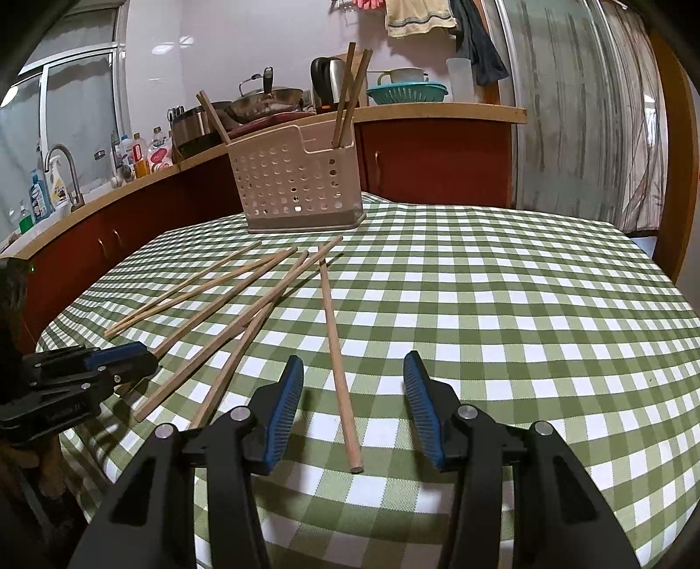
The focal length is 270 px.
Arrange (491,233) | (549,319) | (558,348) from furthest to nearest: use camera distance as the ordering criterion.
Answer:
(491,233) > (549,319) > (558,348)

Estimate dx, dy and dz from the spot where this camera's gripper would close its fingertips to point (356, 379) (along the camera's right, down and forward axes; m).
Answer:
(0.001, 0.010, 0.015)

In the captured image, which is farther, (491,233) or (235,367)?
(491,233)

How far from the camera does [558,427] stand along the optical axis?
9.2 centimetres

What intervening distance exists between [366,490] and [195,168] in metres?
1.05

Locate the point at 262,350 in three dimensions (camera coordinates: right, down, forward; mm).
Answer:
(-60, 37, 173)

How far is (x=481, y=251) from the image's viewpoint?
24.8 centimetres

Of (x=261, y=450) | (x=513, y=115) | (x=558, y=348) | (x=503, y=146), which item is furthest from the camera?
(x=503, y=146)

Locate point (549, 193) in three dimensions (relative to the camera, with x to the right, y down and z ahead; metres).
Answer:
(1.083, -0.557, 1.103)

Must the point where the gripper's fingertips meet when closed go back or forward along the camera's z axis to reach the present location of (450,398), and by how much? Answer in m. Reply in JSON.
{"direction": "back", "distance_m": 0.043}

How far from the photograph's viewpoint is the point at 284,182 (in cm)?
32.3

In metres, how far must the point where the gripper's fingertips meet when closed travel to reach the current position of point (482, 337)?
0.09

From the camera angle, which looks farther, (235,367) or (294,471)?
(235,367)

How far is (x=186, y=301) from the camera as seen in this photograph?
0.25m

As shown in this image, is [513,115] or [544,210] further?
[544,210]

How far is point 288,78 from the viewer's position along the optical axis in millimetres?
976

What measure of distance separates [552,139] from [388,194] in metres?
1.14

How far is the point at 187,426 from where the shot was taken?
123 mm

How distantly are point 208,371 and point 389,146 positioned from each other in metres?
0.62

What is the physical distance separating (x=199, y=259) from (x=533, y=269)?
0.41 m

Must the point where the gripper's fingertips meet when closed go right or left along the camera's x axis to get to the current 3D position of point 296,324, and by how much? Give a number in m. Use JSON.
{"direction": "left", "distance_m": 0.041}

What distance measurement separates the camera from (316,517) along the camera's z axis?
82 mm

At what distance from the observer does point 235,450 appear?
6.1 centimetres

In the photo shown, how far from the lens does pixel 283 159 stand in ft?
1.00

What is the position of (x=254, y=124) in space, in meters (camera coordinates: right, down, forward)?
(-0.333, -0.584, 0.742)

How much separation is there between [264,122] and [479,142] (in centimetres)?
67.9

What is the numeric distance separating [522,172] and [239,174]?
4.421 ft
